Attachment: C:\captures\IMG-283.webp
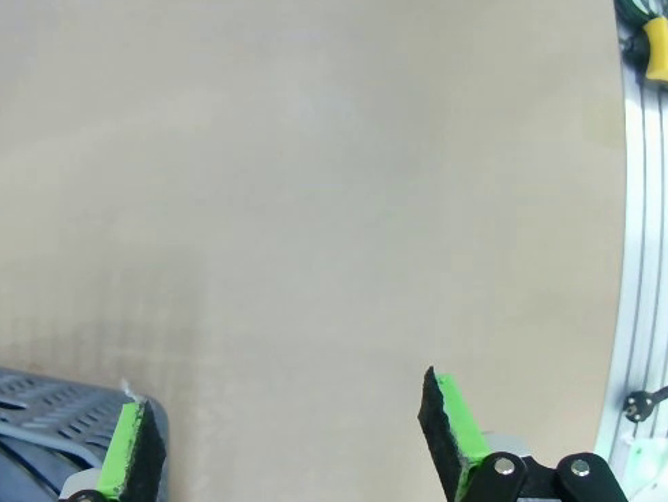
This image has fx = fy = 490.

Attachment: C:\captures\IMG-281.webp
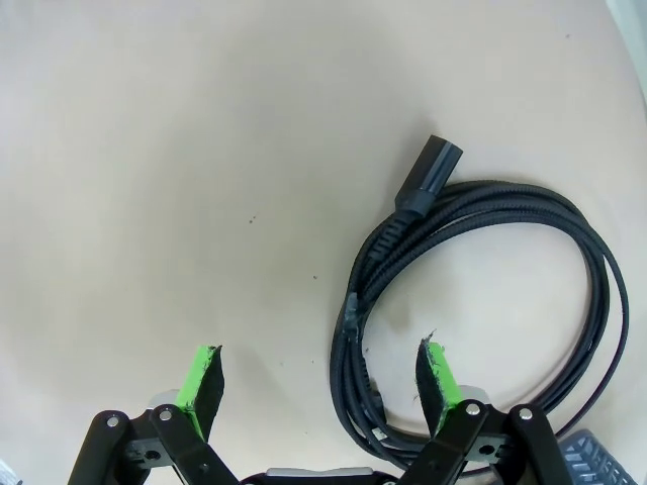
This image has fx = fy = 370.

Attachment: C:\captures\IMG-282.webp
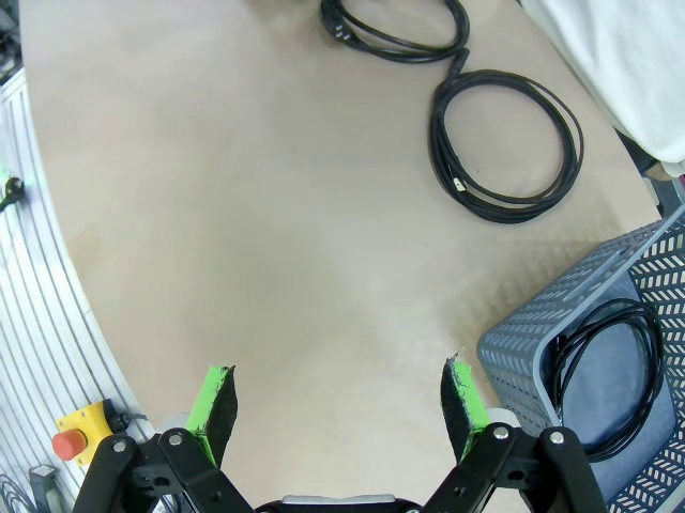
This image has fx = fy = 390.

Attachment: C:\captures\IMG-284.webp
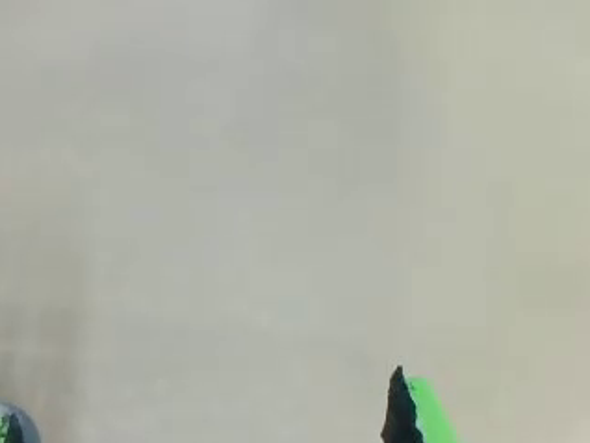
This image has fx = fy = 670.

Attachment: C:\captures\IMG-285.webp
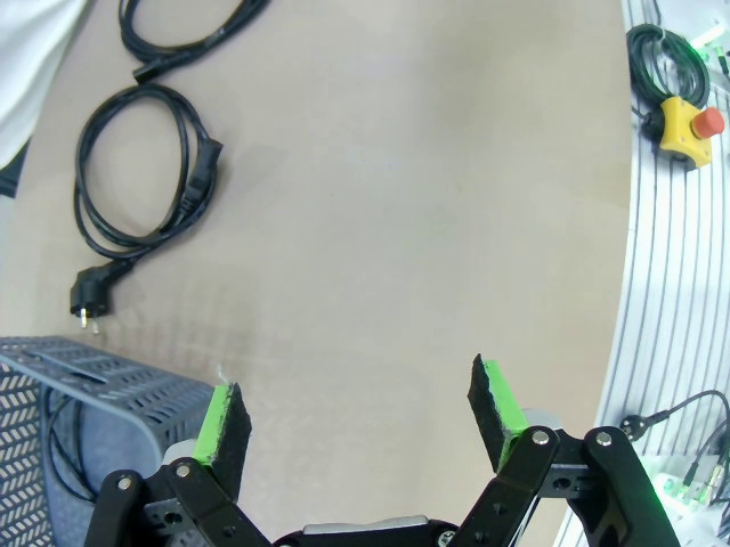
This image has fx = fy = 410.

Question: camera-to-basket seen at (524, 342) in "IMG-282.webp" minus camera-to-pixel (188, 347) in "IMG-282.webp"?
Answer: Around -89 millimetres.

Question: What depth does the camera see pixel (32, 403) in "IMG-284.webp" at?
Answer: Around 296 millimetres.

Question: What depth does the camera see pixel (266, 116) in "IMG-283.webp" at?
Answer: Around 312 millimetres.

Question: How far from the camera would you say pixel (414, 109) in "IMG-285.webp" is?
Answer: Around 316 millimetres.

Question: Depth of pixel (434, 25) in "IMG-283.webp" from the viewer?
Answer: Around 324 millimetres.

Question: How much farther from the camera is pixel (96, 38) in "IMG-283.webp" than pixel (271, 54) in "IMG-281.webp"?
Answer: 174 millimetres.

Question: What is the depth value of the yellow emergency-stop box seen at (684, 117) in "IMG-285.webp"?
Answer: Around 397 millimetres.

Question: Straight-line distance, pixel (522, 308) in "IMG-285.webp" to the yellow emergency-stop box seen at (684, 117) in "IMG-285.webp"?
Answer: Around 388 millimetres.

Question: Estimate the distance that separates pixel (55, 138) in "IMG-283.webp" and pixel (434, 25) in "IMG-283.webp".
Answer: Around 278 millimetres.

